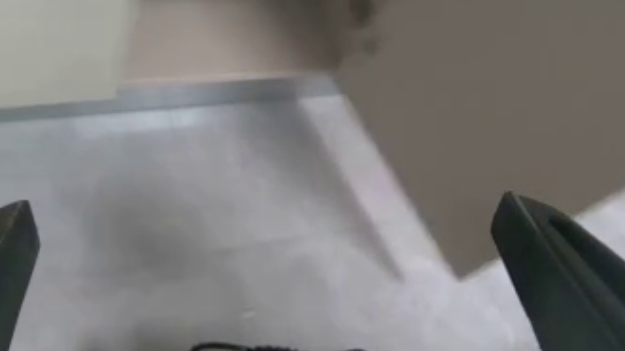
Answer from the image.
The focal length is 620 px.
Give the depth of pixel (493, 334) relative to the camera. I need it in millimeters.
1096 mm
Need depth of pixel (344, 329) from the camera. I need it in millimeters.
986 mm
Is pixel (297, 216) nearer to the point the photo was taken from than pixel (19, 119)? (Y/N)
N
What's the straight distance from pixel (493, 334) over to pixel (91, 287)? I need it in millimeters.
687 mm
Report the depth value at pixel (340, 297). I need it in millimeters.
1014 mm
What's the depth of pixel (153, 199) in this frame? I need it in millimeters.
951 mm
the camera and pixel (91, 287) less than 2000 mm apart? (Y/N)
Y
